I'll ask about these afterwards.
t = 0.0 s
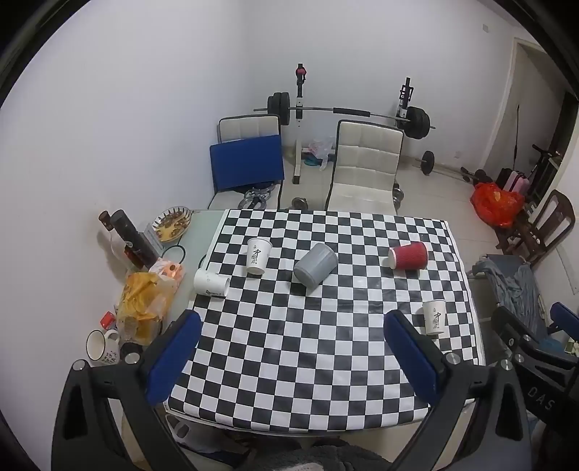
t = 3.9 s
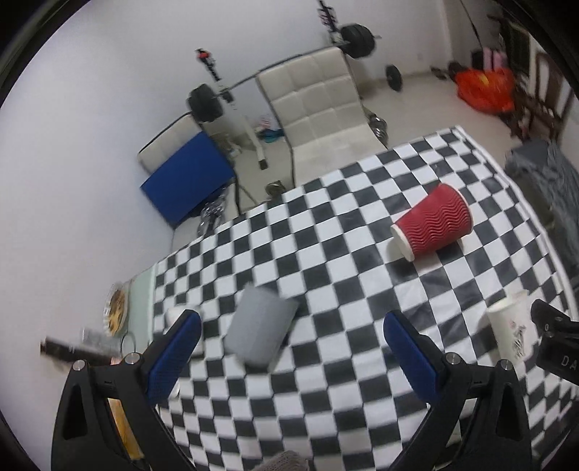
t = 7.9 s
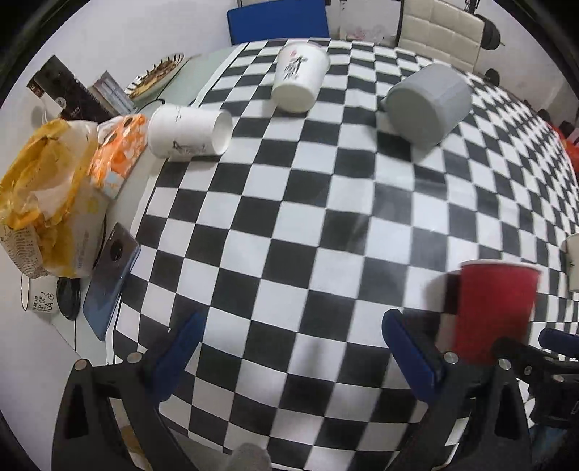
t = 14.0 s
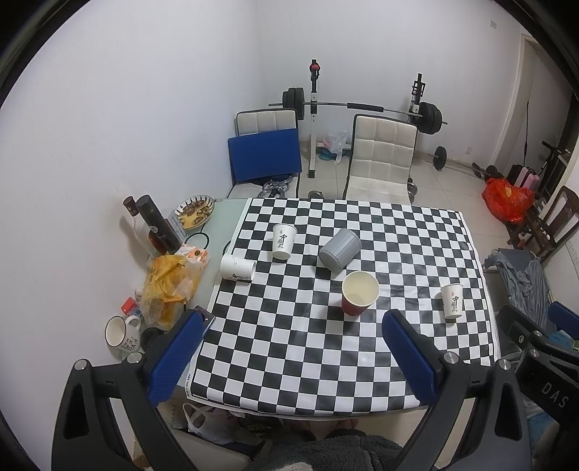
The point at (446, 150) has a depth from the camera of 2066 millimetres.
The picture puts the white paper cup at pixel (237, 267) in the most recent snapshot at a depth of 585 millimetres.
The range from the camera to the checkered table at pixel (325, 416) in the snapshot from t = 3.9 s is 253 millimetres.
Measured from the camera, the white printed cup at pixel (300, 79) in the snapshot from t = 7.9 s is 197 millimetres away.
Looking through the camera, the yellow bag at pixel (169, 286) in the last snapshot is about 430 millimetres away.
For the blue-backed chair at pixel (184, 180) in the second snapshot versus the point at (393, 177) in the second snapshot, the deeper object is the blue-backed chair at pixel (184, 180) in the second snapshot.
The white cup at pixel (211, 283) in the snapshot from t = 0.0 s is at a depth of 557 millimetres.
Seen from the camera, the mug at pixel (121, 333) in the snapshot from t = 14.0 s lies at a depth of 453 millimetres.
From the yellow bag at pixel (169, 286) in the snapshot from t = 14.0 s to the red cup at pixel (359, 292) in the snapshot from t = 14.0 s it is 423 millimetres.
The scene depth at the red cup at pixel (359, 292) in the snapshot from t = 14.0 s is 482 millimetres.
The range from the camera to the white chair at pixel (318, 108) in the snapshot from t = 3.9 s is 872 millimetres.
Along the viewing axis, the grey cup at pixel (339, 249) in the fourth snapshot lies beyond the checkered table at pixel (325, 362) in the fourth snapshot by 101 millimetres.
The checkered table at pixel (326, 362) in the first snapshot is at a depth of 479 millimetres.
